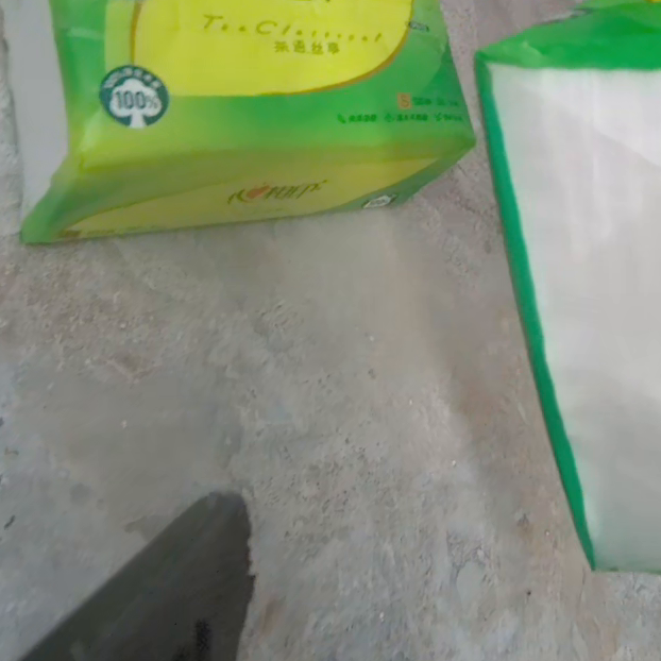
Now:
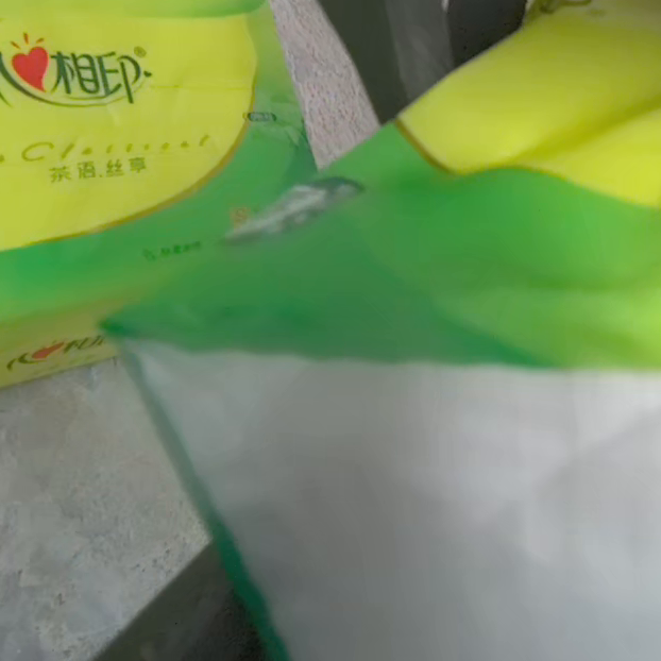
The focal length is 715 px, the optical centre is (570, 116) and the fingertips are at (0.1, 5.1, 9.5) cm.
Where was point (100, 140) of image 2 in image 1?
[307, 26]
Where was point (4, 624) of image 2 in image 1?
[216, 401]
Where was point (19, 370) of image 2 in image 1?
[232, 208]
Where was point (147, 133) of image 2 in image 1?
[339, 25]
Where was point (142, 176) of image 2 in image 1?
[336, 58]
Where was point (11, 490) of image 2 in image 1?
[219, 304]
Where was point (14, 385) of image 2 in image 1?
[222, 224]
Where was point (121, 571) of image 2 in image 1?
[296, 382]
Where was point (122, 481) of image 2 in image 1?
[296, 314]
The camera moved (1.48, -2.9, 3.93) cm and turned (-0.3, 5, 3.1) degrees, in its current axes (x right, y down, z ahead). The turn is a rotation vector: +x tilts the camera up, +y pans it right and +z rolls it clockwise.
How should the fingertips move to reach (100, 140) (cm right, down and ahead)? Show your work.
In image 1: (307, 26)
Lens distortion: small
With the camera's turn undone = (307, 26) rotated by (0.3, -5, -3.1) degrees = (229, 35)
Parallax in x = 229 − 100 = 129 px
Pixels from centre = 229 − 570 = -341 px
Depth = (focal length × move right − pixels from centre × move ahead) / parallax = (715 × 1.48 − (-341) × 3.93) / 129 = (1058.2 − (-1340.13)) / 129 = 2398.33 / 129 = 18.6 cm
Right of the camera = (x − centre x) × depth / focal length = (100 − 570) × 18.6 / 715 = -12.2 cm
Down from the camera = (y − centre y) × depth / focal length = (140 − 116) × 18.6 / 715 = 0.6 cm
From the fingertips = (right, down, depth) − fingertips = (-12.2, 0.6, 18.6) − (0.1, 5.1, 9.5) = (-12.3, -4.5, 9.1) cm
Between the fingers? no
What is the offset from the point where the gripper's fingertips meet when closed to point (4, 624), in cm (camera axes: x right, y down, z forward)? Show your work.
In image 1: (216, 401)
Lens distortion: small
With the camera's turn undone = (216, 401) rotated by (0.3, -5, -3.1) degrees = (152, 432)
Parallax in y = 432 − 624 = -192 px
Pixels from centre = 432 − 116 = 316 px
Depth = (focal length × move down − pixels from centre × move ahead) / parallax = (715 × (-2.9) − 316 × 3.93) / (-192) = (-2073.5 − 1241.88) / (-192) = -3315.38 / (-192) = 17.3 cm
Right of the camera ≈ -13.8 cm
Down from the camera ≈ 11.5 cm
From the fingertips = (right, down, depth) − fingertips = (-13.8, 11.5, 17.3) − (0.1, 5.1, 9.5) = (-13.9, 6.4, 7.8) cm
Between the fingers? no
